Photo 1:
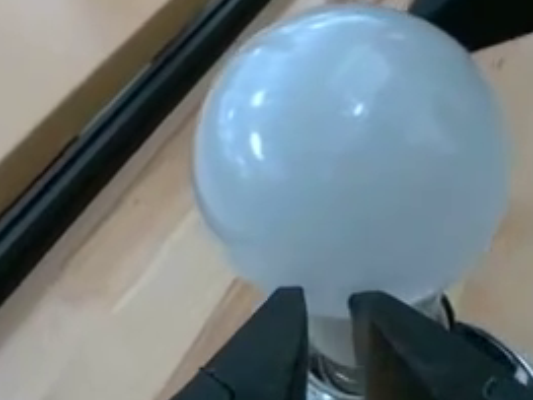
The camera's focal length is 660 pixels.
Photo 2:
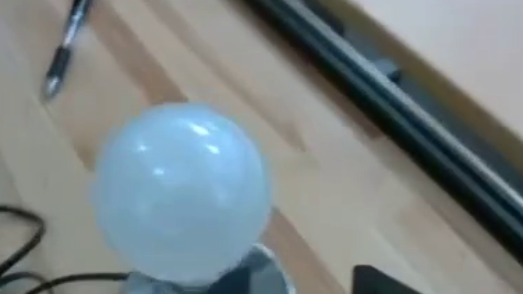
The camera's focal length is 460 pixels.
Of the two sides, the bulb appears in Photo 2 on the left.
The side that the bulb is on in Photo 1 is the right.
